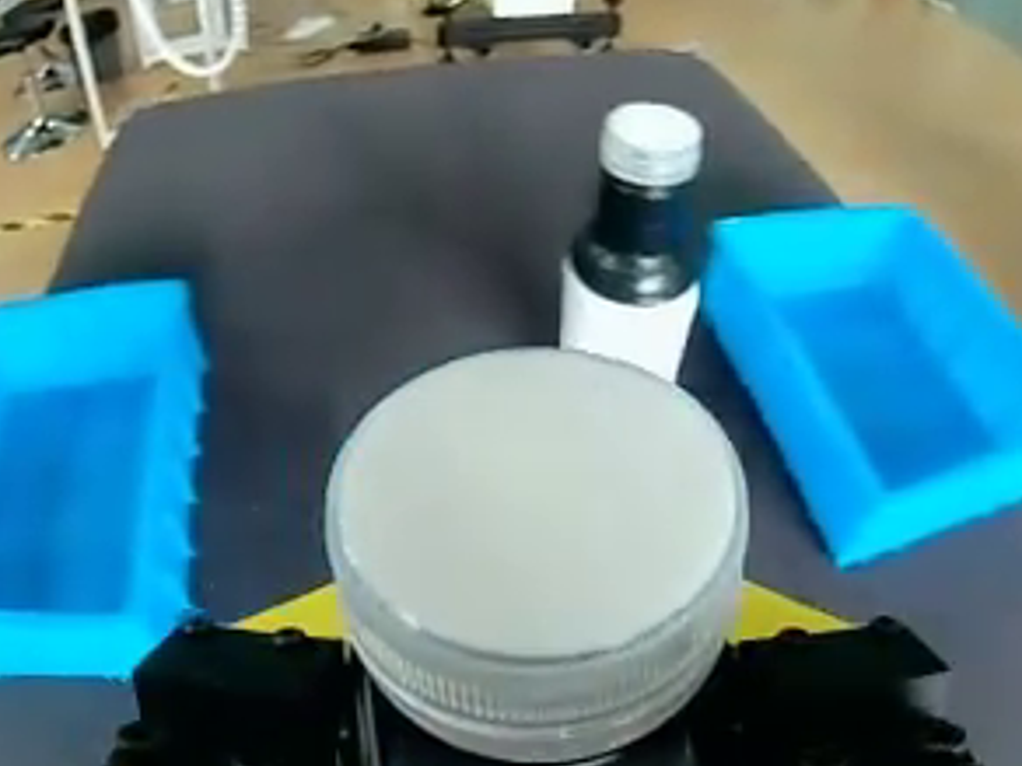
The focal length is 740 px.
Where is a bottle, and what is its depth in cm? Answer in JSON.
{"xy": [635, 260], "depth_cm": 32.6}
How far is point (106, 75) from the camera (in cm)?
240.4
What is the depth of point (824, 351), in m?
0.483
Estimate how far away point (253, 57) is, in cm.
265.6
